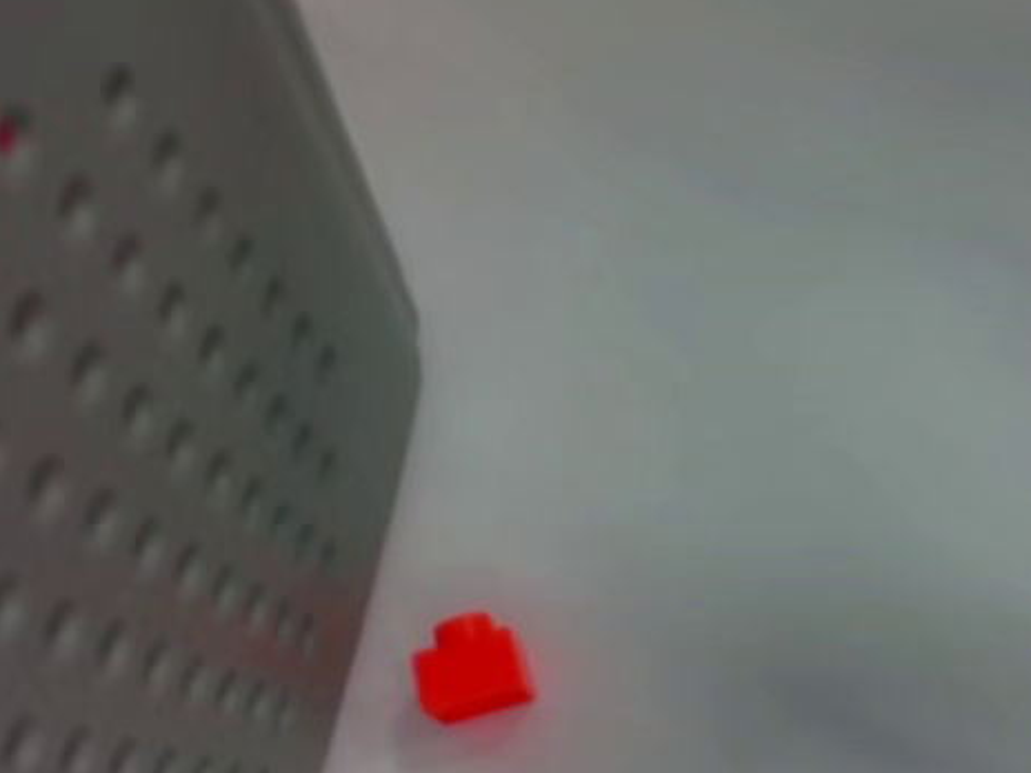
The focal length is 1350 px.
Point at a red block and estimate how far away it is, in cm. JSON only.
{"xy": [472, 665], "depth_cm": 20.5}
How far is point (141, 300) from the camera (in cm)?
12.2
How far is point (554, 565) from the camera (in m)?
0.223
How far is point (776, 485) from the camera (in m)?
0.225
